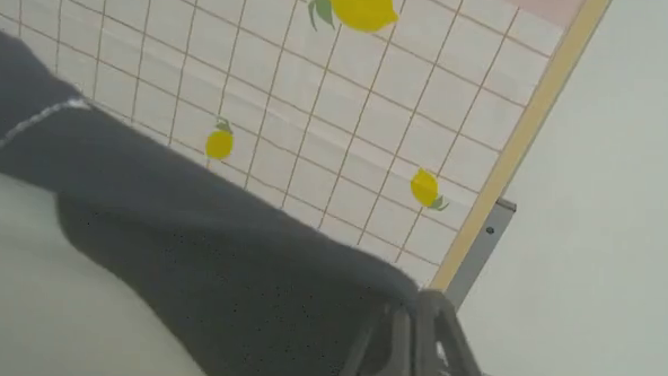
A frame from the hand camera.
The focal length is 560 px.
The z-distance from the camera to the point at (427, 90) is 0.538 m.
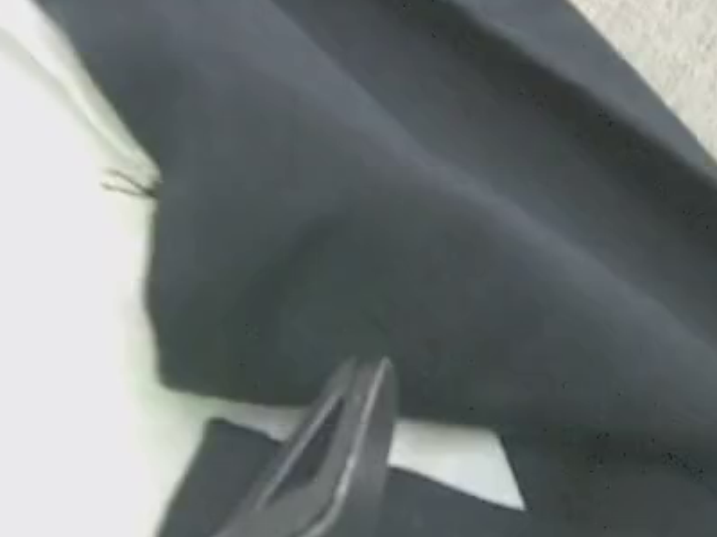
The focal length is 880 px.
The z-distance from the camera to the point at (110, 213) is 0.141 m.
